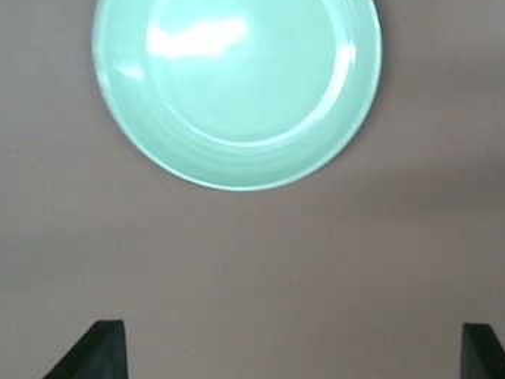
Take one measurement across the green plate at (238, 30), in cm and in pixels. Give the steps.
Physical size ≈ 20.1 cm
Edge pixels: (93, 44), (380, 44)
Apparent size = 380 - 93 = 287 px
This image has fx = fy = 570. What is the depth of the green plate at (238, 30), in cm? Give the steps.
Distance = focal length * physical size / apparent size = 570 * 20.1 / 287 = 39.9 cm
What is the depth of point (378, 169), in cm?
43.8
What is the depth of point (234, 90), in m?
0.422
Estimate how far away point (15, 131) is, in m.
0.429
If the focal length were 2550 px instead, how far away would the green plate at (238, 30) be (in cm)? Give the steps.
Distance = focal length * physical size / apparent size = 2550 * 20.1 / 287 = 178.6 cm
